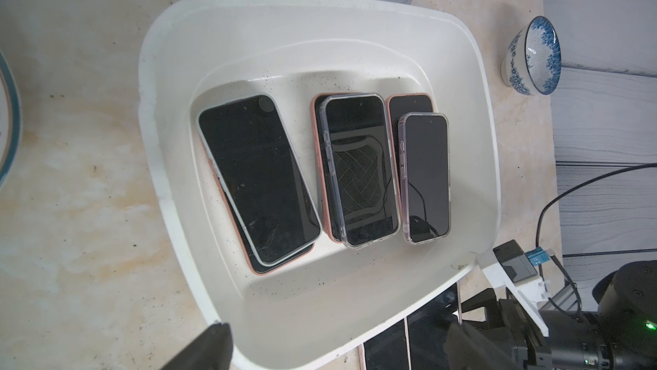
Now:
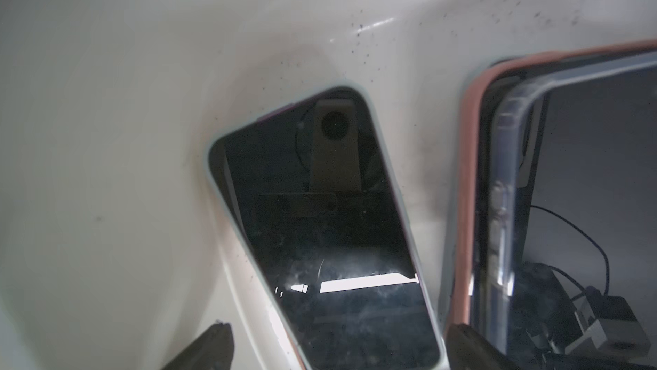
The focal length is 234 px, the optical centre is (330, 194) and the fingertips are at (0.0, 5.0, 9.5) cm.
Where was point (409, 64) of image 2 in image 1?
[289, 94]
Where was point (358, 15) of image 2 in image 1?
[266, 72]
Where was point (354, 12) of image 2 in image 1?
[264, 71]
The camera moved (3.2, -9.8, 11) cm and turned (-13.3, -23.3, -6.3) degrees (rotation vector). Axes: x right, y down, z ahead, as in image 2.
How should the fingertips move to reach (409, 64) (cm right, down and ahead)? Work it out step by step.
In image 1: (289, 94)
Lens distortion: small, but non-square pixels can throw off triangulation
Depth by eye ≈ 10.3 cm
Right of the camera ≈ 3.5 cm
Down from the camera ≈ -5.4 cm
Offset = (right, down, depth) − fingertips = (3.5, -5.4, 10.3) − (0.0, 5.0, 9.5) = (3.5, -10.4, 0.8) cm
If I closed now, would that point be between the fingertips? no
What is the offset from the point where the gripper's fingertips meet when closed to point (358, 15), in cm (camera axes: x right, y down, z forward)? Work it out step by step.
In image 1: (266, 72)
Lens distortion: small, but non-square pixels can throw off triangulation
Depth by eye ≈ 9.7 cm
Right of the camera ≈ 1.1 cm
Down from the camera ≈ -7.0 cm
Offset = (right, down, depth) − fingertips = (1.1, -7.0, 9.7) − (0.0, 5.0, 9.5) = (1.1, -12.0, 0.2) cm
If I closed now, would that point be between the fingertips? no
